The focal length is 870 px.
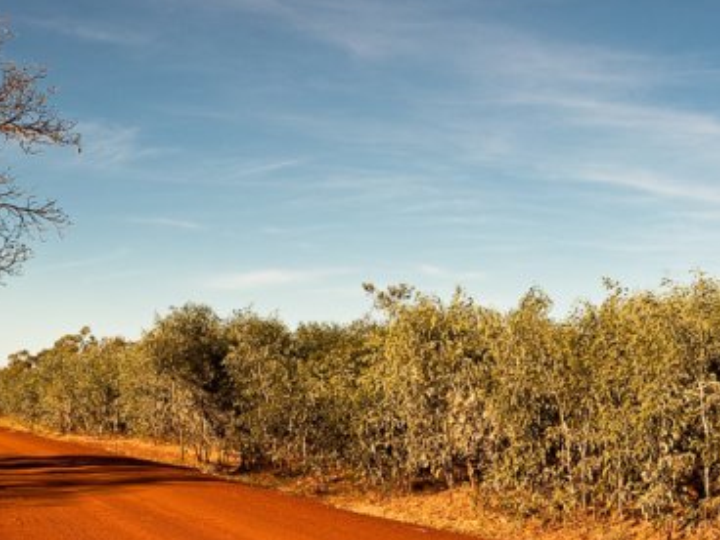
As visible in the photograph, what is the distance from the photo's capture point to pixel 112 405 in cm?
4795

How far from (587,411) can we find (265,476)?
12.7 metres

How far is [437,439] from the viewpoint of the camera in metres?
18.9

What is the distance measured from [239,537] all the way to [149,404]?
61.6 ft

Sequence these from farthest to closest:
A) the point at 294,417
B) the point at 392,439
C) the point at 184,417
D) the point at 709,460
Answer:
the point at 184,417
the point at 294,417
the point at 392,439
the point at 709,460

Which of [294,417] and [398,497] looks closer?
[398,497]

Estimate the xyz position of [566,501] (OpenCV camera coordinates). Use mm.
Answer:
(3533, 4051, 15817)

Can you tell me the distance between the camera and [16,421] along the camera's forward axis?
7520 cm

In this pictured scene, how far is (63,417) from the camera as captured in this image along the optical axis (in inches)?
2226

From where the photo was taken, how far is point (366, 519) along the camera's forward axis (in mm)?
17294

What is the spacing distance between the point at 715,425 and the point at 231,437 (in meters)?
18.2

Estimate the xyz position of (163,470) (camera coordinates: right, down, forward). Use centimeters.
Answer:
(-598, 612, 2584)

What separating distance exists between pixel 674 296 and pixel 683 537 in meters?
3.88

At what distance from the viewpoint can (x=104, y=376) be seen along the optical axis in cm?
4913

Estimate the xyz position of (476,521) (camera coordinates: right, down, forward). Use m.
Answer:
(2.15, 4.77, 16.95)

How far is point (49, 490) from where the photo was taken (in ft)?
64.8

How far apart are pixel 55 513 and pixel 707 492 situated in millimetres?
11274

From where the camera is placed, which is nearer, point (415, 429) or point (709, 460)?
point (709, 460)

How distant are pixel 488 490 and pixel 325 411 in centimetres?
709

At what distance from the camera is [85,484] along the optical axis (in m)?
21.1

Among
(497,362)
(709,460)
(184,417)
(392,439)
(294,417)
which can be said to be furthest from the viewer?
(184,417)

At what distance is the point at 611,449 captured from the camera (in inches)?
614

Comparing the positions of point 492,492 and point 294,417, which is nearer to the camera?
point 492,492
